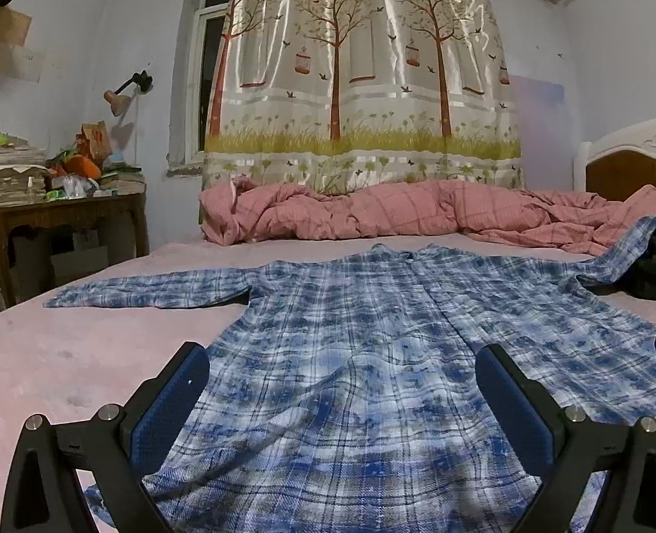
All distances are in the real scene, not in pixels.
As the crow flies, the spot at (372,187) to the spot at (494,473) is 109 centimetres.
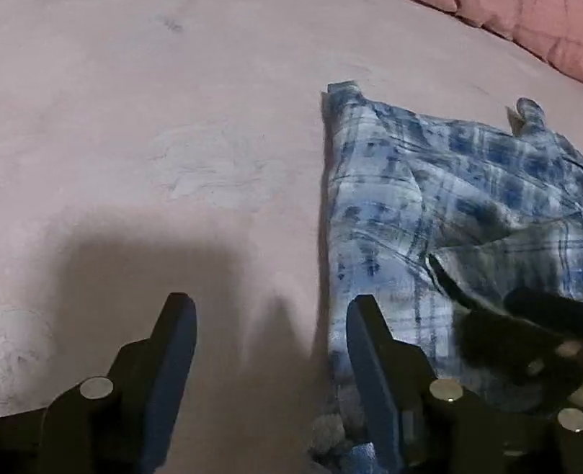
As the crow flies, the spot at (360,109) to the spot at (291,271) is 12 centimetres.
